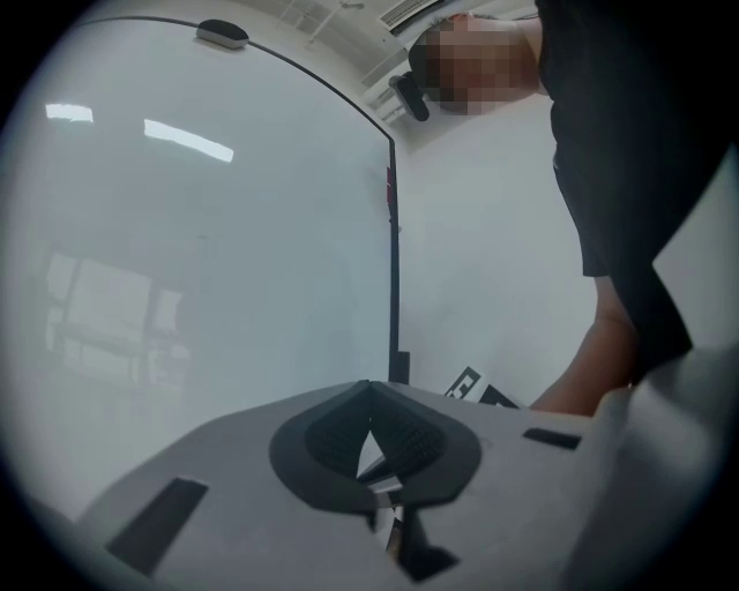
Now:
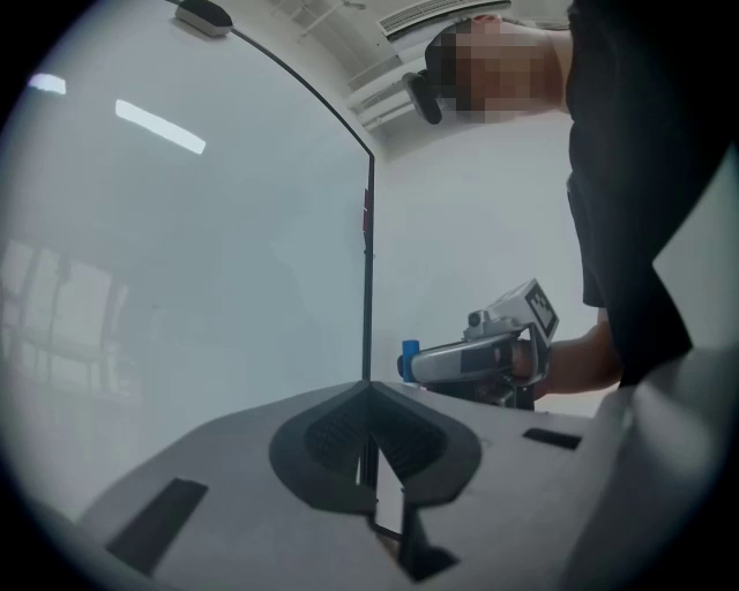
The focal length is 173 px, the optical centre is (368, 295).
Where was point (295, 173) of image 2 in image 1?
[322, 151]
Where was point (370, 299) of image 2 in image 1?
[396, 263]
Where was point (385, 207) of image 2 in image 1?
[410, 195]
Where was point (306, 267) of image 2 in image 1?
[335, 226]
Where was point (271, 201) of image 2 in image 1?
[303, 171]
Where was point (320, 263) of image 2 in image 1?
[348, 225]
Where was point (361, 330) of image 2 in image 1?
[389, 291]
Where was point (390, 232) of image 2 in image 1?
[417, 219]
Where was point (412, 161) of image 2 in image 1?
[434, 148]
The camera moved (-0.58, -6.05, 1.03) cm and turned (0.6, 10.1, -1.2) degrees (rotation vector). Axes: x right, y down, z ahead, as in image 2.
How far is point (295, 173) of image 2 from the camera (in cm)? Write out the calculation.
In image 1: (322, 151)
Lens distortion: too large to triangulate
Depth by eye ≈ 20.5 cm
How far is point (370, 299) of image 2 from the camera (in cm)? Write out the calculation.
In image 1: (396, 263)
Lens distortion: small
Corrected for the turn = (396, 263) rotated by (-0.6, -10.1, 1.2) degrees = (366, 266)
Disparity in y = 266 − 299 = -33 px
Pixels from centre = 266 − 295 = -29 px
Depth = (focal length × move down − pixels from centre × move ahead) ÷ disparity = (173 × (-6.05) − (-29) × 1.03) ÷ (-33) = (-1046.65 − (-29.87)) ÷ (-33) = -1016.78 ÷ (-33) = 30.8 cm
